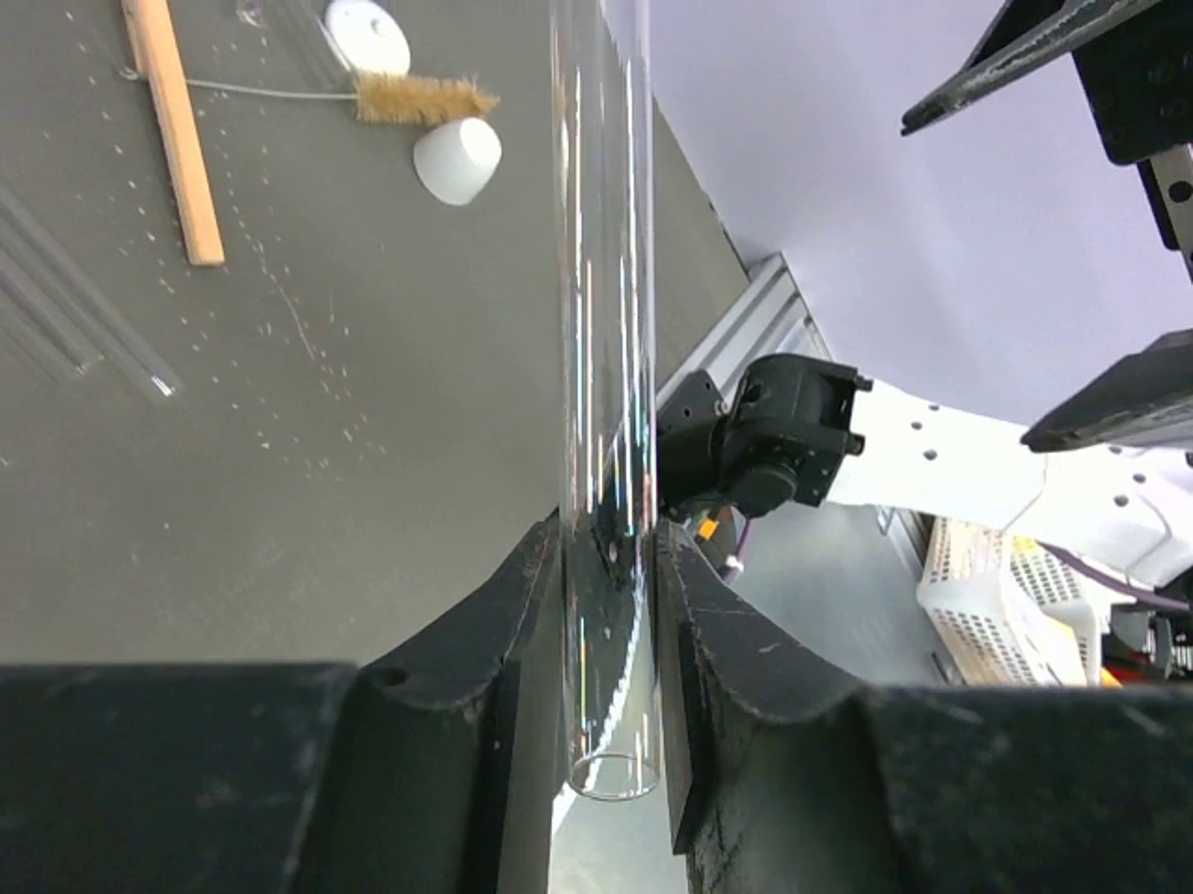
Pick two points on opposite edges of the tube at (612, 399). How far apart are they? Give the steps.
True size ≈ 1.5 cm
Edges: (565, 400), (652, 399)
Size in pixels = √((652 - 565)² + (400 - 399)²) = 87 px
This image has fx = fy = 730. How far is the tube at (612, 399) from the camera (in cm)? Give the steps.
Depth = focal length × true size / size in pixels = 730 × 1.5 / 87 = 12.6 cm
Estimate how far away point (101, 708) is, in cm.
3.4
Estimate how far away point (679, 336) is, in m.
0.587
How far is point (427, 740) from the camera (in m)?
0.049
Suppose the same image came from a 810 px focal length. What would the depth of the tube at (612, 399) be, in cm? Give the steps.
Depth = focal length × true size / size in pixels = 810 × 1.5 / 87 = 14.0 cm
